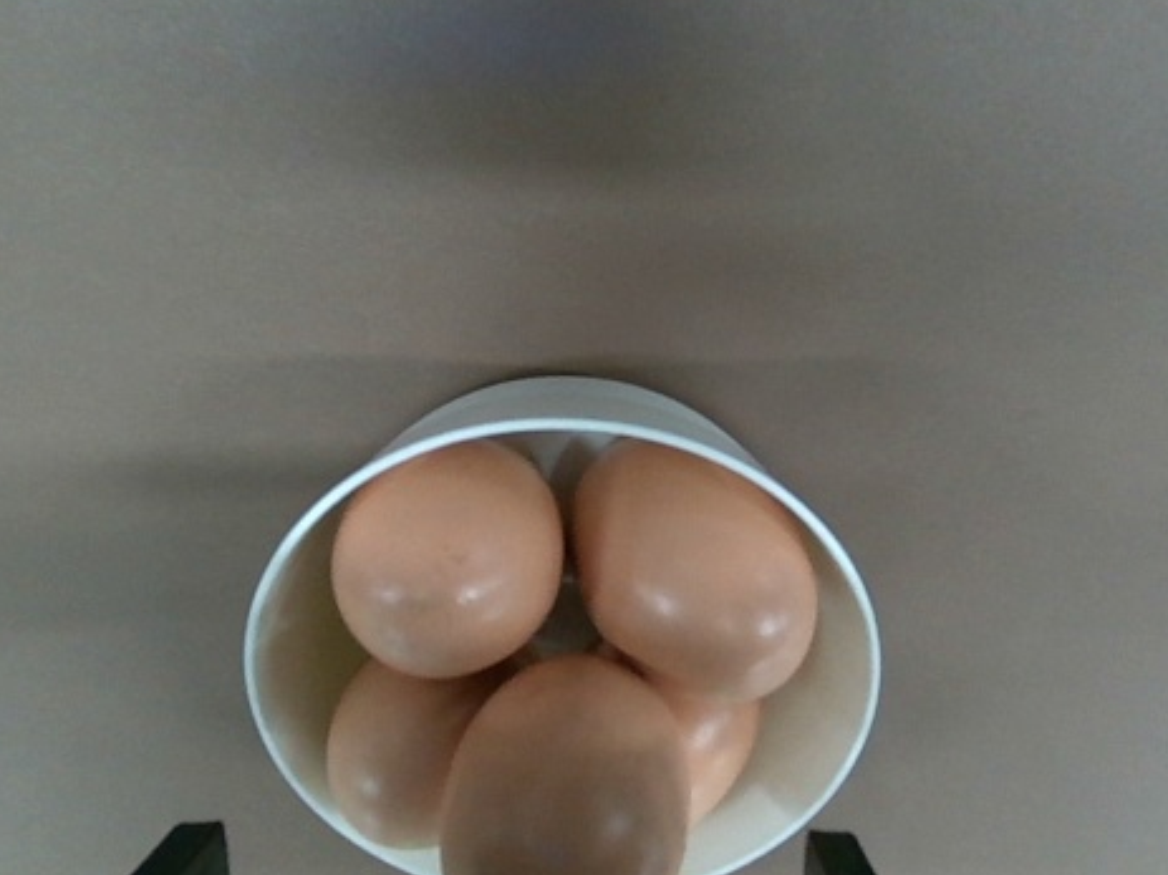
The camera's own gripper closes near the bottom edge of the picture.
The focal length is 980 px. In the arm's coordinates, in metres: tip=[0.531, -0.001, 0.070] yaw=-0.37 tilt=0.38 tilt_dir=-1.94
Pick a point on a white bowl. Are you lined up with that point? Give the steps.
White bowl: at (306, 656)
Where the gripper would land: (524, 850)
Offset right in the picture ≈ -0.044 m
Offset up in the picture ≈ 0.010 m
Picture right, in the arm's axes = (cos(yaw), sin(yaw)) = (cos(-0.37), sin(-0.37)) = (0.932, -0.362)
Picture up, in the arm's axes = (-sin(yaw), cos(yaw)) = (0.362, 0.932)
Move = offset right × picture right + offset up × picture up = -0.044 × (0.932, -0.362) + 0.010 × (0.362, 0.932) = (-0.037, 0.025) m
Target = tip + move = (0.531, -0.001) + (-0.037, 0.025) = (0.494, 0.024) m
Length of the move = √((-0.037)² + 0.025²) = 0.045 m
Lined up (within 0.02 m)? 0.045 ≥ 0.02, so no
